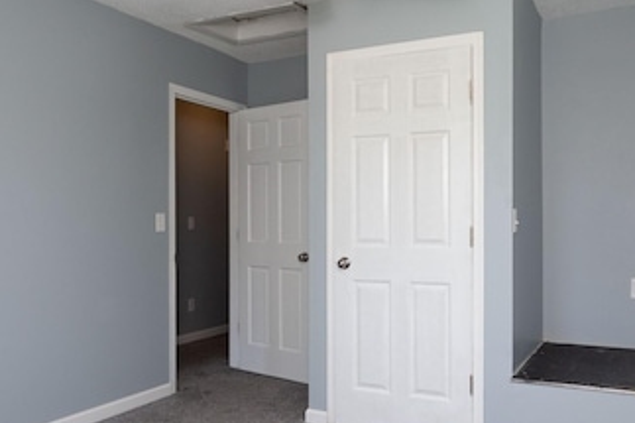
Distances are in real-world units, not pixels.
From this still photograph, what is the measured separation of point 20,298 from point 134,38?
5.73 ft

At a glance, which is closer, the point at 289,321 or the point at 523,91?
the point at 523,91

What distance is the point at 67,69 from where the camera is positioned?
3.46m

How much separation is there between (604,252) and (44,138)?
11.0ft

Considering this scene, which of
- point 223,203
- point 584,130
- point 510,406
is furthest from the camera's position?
point 223,203

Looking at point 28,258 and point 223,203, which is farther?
point 223,203

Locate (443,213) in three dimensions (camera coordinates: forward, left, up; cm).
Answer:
(313, -67, -1)

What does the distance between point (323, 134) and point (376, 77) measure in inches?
17.2

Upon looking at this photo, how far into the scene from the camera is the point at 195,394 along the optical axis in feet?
13.2

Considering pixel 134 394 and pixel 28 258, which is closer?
pixel 28 258

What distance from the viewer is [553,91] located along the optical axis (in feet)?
12.6

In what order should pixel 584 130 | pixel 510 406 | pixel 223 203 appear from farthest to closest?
pixel 223 203 → pixel 584 130 → pixel 510 406

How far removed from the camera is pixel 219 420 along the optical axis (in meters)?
3.50

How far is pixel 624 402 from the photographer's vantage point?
2703 mm

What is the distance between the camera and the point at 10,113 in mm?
3147

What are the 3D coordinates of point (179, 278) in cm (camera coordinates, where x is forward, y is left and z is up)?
(575, 130, -64)

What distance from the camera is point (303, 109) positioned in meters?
4.32

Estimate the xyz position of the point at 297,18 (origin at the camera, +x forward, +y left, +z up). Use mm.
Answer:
(4081, 124, 1295)

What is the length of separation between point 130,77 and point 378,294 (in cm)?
207

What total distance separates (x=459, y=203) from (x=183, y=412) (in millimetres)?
2085

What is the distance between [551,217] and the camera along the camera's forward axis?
3.82m

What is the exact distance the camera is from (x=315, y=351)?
11.4 feet

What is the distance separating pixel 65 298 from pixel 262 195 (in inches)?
64.6
